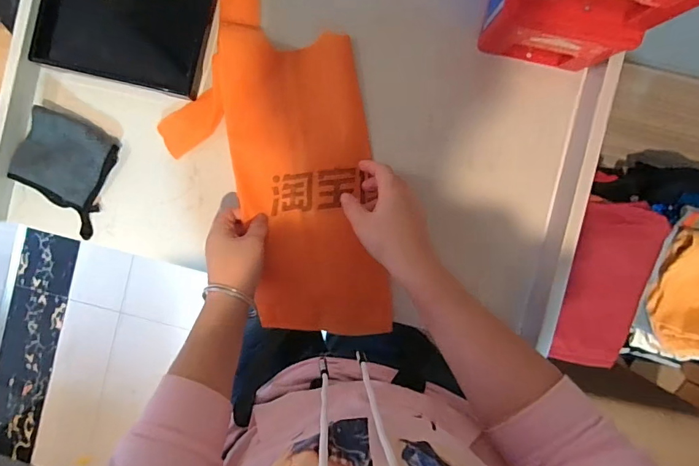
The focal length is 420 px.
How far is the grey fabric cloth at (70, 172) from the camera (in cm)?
56.2
